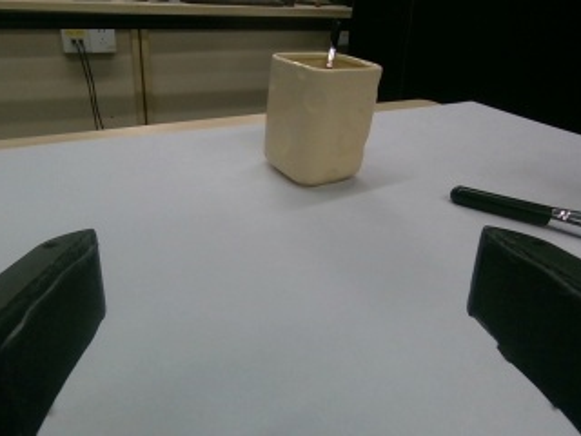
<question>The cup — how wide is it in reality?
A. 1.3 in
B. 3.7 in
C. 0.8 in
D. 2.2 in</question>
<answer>B</answer>
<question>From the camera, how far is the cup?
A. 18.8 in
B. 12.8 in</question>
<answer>B</answer>
